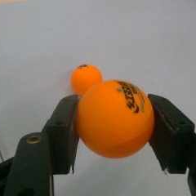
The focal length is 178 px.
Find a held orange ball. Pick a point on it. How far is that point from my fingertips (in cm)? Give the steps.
Where the fingertips would meet: pixel (110, 109), depth: about 11.4 cm
Held orange ball: pixel (114, 118), depth: about 6.6 cm
Forward = object depth - fingertip depth = 6.6 - 11.4 = -4.8 cm
Right of the fingertips: about -0.2 cm
Down from the fingertips: about 0.0 cm
Total distance = sqrt(forward^2 + right^2 + down^2) = sqrt((-4.8)^2 + (-0.2)^2 + 0.0^2) = 4.8 cm
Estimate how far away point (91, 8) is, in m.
0.347
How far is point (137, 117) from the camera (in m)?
0.068
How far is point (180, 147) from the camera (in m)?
0.067
